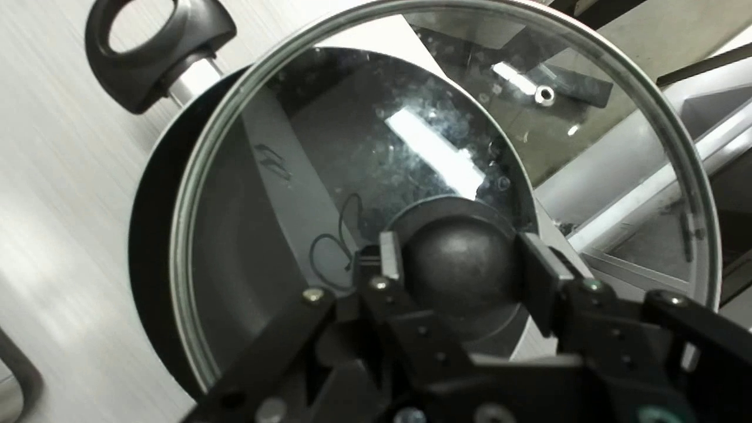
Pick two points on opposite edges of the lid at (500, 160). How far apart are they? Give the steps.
Physical span ~ 24.3 cm
Opposite edges: (176, 213), (684, 131)
Apparent span = sqrt((684 - 176)**2 + (213 - 131)**2) = 515 px
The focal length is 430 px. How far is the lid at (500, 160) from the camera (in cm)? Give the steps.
Depth = focal length * physical span / apparent span = 430 * 24.3 / 515 = 20.3 cm
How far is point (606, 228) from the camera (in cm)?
79.9
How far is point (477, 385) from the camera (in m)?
0.08
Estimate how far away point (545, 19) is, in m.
0.20
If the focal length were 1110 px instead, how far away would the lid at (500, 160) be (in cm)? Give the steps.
Depth = focal length * physical span / apparent span = 1110 * 24.3 / 515 = 52.4 cm
